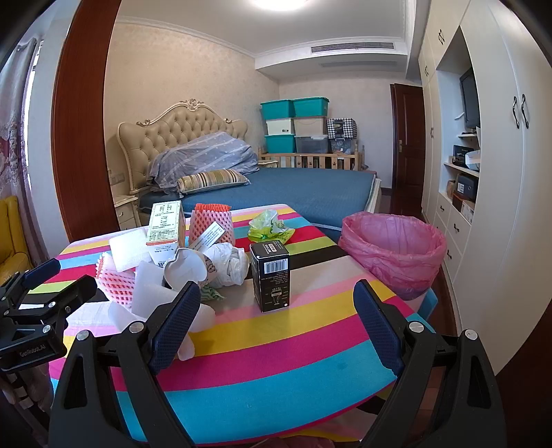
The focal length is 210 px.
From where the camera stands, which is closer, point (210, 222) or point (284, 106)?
point (210, 222)

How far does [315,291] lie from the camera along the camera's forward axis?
29.5cm

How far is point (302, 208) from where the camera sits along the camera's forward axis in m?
1.058

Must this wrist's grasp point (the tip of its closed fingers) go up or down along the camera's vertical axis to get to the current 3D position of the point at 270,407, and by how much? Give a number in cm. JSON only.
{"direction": "down", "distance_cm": 12.5}

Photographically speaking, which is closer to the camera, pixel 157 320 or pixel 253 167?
pixel 157 320

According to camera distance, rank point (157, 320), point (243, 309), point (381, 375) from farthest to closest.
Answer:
point (243, 309), point (381, 375), point (157, 320)

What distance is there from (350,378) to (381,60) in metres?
3.992

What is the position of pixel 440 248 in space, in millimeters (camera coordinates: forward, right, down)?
(298, 292, 37)

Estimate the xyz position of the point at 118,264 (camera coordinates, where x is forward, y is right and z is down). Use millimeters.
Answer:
(238, -226, 52)

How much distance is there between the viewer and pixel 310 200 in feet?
3.838

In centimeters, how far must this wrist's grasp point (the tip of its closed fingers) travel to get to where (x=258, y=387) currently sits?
12.3

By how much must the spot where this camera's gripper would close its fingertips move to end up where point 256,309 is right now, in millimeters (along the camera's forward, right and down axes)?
(138, -30, 72)

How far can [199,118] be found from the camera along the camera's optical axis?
2.293 meters

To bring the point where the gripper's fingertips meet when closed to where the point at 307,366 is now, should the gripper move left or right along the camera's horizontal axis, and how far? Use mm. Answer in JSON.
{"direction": "right", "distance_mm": 30}

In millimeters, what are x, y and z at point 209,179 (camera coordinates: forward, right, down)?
(1534, -515, -371)

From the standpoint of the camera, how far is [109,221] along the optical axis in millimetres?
733

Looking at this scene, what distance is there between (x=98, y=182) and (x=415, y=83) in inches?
177.71

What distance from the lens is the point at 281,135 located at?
3477mm

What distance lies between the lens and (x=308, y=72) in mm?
3349

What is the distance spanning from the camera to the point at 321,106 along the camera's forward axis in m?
2.956

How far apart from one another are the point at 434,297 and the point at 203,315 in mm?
602

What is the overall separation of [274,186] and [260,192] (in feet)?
0.563

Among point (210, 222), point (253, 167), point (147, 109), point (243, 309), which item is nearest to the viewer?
point (243, 309)

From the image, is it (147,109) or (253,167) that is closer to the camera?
(147,109)

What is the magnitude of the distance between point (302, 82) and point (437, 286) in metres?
4.247

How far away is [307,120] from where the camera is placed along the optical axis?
10.378 ft

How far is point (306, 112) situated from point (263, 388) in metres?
3.630
